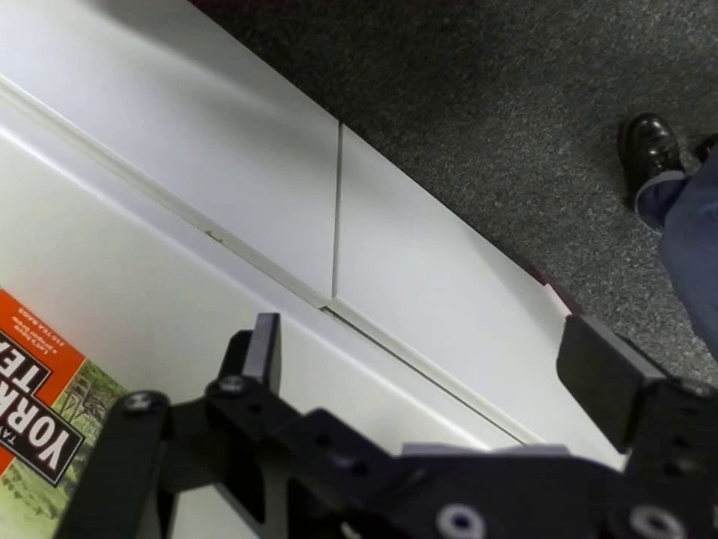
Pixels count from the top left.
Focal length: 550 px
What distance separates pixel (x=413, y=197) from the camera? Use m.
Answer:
Roughly 0.986 meters.
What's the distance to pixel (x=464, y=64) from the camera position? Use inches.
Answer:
The camera is 47.2 inches from pixel (x=464, y=64).
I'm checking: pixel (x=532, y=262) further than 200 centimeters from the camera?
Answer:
No
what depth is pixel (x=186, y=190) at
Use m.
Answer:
About 0.377 meters from the camera.
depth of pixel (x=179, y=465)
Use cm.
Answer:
Close to 10.7 centimeters.
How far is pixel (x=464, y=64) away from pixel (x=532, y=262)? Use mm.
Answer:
Approximately 514 millimeters.
